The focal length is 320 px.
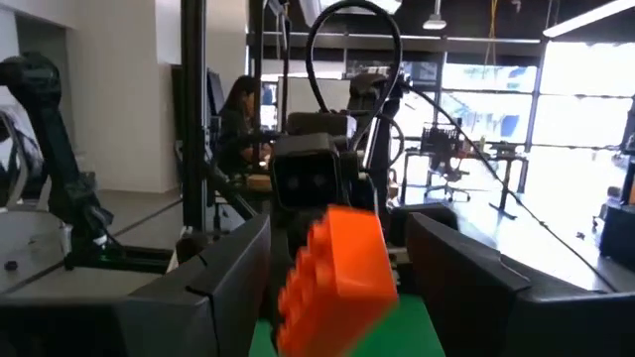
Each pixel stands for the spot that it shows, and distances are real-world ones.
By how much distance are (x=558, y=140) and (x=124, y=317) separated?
5189mm

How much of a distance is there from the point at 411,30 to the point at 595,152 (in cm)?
275.4

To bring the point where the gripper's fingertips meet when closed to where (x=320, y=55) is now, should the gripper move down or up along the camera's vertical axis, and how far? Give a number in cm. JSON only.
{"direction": "up", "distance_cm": 155.3}

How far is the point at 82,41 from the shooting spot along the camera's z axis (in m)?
3.571

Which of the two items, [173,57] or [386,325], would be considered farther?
[173,57]

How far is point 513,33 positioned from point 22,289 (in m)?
5.405

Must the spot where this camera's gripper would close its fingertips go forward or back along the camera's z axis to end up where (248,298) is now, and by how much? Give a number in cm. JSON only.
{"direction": "back", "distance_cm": 2.9}

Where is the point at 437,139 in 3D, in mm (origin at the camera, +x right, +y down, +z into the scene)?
(1575, -490, 4203)

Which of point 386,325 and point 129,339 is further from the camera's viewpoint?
point 386,325

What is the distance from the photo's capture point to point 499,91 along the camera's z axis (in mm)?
4121

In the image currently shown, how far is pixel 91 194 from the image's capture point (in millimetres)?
748

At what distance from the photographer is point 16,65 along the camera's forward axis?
2.080ft

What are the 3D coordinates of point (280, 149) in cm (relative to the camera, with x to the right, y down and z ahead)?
(-2.4, -1.9, 21.9)

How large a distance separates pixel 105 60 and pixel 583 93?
18.833 feet

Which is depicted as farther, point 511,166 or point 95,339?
point 511,166

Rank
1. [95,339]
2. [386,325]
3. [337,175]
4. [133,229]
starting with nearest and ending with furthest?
1. [95,339]
2. [337,175]
3. [386,325]
4. [133,229]

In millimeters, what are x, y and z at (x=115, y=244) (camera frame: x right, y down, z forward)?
(-455, 153, 731)

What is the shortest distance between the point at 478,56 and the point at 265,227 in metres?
4.719

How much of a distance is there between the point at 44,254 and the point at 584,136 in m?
6.017

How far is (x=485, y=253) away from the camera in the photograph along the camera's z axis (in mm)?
77

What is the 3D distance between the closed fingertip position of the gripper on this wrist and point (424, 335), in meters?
0.476

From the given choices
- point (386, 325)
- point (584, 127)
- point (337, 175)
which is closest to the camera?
point (337, 175)

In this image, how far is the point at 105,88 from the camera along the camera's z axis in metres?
3.674

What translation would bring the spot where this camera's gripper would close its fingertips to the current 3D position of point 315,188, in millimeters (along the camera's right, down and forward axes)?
(-11, -10, 113)

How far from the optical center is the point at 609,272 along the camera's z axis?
2.699m

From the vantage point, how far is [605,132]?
13.144 feet

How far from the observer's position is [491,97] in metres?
4.156
